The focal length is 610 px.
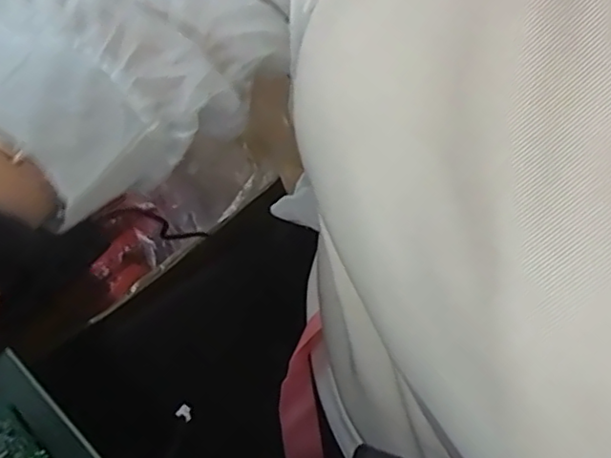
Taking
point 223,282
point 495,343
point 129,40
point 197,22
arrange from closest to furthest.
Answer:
1. point 495,343
2. point 129,40
3. point 197,22
4. point 223,282

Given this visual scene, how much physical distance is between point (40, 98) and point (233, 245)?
363 mm

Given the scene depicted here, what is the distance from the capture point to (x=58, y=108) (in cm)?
23.1

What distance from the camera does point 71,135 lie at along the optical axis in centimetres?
23.4

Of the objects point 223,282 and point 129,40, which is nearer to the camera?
point 129,40

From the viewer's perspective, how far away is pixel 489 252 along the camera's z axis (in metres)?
0.172

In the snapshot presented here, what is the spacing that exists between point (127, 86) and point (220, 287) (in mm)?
319

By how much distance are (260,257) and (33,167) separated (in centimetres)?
34.9

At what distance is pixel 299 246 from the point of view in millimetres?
571

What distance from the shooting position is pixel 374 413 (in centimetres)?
30.3

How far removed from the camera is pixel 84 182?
0.774 feet

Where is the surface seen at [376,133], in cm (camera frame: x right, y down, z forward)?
(2.5, -3.4, 21.4)

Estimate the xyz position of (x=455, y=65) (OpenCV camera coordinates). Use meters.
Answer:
(0.045, -0.049, 0.178)

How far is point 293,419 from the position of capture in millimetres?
460

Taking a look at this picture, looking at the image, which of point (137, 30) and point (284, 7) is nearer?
point (137, 30)

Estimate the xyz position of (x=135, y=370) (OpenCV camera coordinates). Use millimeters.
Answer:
(-142, 118, 517)

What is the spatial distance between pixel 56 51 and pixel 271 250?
344 millimetres

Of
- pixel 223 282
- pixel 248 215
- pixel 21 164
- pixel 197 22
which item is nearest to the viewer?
pixel 21 164

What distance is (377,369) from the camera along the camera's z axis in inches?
11.45

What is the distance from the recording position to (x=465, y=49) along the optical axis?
0.175 metres

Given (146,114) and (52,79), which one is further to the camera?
(146,114)

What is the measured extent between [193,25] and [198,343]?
32.9cm

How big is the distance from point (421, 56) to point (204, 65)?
0.114m
